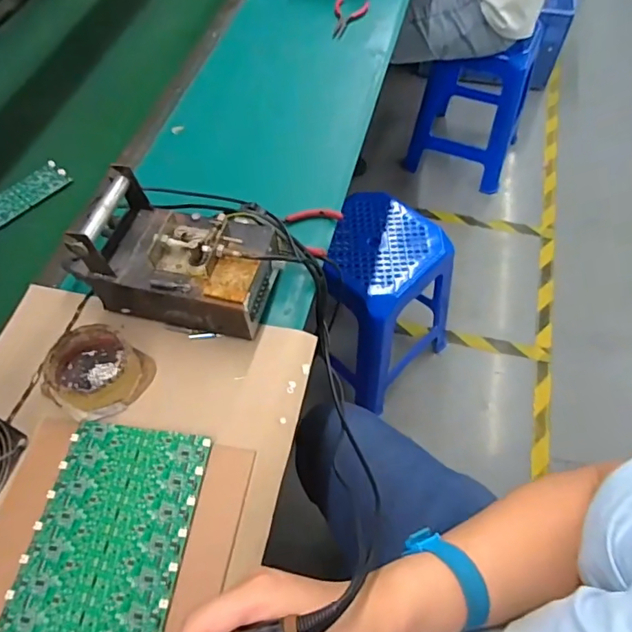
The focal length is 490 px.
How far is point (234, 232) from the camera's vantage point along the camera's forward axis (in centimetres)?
54.4

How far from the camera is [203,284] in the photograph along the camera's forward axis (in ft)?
1.66

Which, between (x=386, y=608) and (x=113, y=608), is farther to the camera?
(x=113, y=608)

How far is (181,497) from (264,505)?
0.08 m

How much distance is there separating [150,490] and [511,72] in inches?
57.72

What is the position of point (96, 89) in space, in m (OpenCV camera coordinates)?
(-0.363, -0.371, 0.837)

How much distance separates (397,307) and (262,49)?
1.716 ft

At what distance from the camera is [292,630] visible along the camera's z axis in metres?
0.28

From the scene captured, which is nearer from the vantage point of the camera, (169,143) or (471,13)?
(169,143)

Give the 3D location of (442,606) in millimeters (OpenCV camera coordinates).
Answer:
(90, 208, 337)

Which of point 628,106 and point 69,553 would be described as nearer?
point 69,553

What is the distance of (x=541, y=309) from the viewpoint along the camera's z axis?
1.43 m

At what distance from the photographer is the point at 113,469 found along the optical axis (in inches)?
18.34

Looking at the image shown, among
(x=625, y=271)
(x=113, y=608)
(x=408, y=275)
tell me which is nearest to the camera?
(x=113, y=608)

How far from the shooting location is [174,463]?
1.522 feet

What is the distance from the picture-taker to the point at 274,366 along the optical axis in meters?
0.53

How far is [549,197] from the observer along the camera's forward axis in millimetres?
1726

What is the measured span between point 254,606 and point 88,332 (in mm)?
356

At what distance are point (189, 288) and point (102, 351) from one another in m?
0.13

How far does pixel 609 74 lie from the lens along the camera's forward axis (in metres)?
2.06

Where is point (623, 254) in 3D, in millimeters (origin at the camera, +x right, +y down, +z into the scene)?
(1256, -242, 2005)

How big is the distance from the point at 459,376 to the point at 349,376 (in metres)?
0.38

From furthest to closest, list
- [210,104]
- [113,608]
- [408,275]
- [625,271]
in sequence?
[625,271], [408,275], [210,104], [113,608]
